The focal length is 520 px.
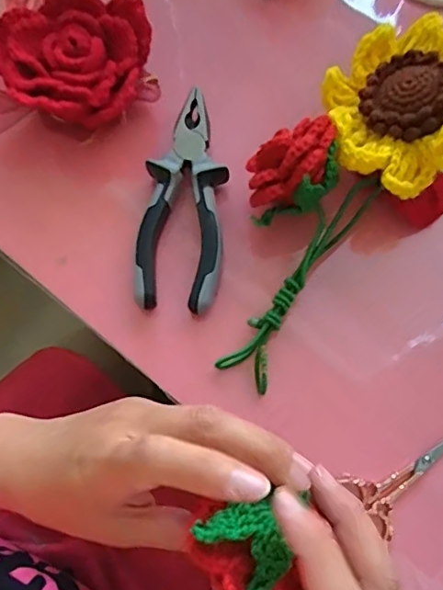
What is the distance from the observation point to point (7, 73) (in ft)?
1.186

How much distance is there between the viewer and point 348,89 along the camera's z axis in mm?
357

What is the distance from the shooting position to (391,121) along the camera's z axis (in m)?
0.322

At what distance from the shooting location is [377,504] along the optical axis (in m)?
0.308

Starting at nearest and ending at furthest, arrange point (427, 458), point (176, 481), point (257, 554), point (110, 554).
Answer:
1. point (176, 481)
2. point (257, 554)
3. point (427, 458)
4. point (110, 554)

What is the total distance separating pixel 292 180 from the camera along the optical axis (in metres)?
0.315

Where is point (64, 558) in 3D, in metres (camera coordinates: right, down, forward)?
(-0.145, 0.245, 0.474)

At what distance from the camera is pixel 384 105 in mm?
332

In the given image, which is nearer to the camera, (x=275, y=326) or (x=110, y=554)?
(x=275, y=326)

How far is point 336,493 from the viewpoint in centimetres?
20.9

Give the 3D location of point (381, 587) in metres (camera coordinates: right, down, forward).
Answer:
(0.061, 0.112, 0.187)

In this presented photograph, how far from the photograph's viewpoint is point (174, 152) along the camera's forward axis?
0.367 meters

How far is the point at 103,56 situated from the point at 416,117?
20.3 cm

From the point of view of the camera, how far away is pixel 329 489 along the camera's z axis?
0.689ft

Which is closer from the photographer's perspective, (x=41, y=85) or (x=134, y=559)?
(x=41, y=85)

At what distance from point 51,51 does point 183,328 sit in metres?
0.197

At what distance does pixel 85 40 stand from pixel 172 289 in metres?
0.169

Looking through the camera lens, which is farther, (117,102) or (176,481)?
(117,102)

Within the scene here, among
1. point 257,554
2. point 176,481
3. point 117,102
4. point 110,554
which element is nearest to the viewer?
point 176,481

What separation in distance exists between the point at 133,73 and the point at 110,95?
2.0cm

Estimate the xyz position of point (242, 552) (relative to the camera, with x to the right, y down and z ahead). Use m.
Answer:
(0.008, 0.106, 0.206)

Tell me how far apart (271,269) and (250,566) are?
0.224 meters
